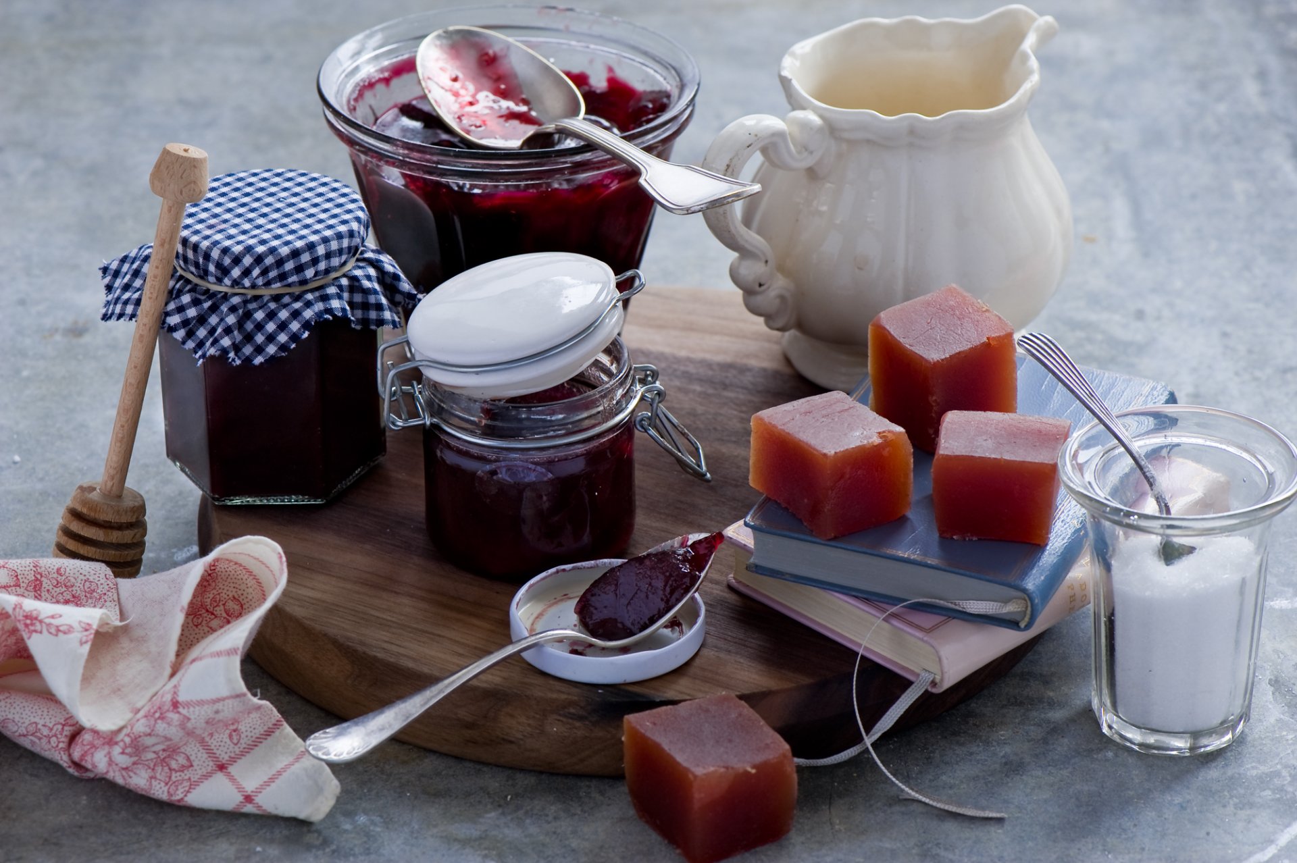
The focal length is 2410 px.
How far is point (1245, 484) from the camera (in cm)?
81.9
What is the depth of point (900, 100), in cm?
102.4
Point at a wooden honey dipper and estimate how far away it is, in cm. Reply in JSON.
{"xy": [109, 498], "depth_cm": 90.6}
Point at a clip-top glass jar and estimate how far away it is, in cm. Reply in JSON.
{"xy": [529, 415], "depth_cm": 85.5}
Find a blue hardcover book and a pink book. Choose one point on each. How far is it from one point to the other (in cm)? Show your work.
Blue hardcover book: pixel (950, 560), depth ≈ 82.5 cm
Pink book: pixel (902, 626), depth ≈ 82.8 cm
Offset across the image ≈ 2.8 cm
Depth offset = 82.8 - 82.5 = 0.3 cm
Total distance = √(offset across the image² + depth offset²) = √(2.8² + 0.3²) = 2.8 cm
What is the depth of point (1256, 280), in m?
1.18
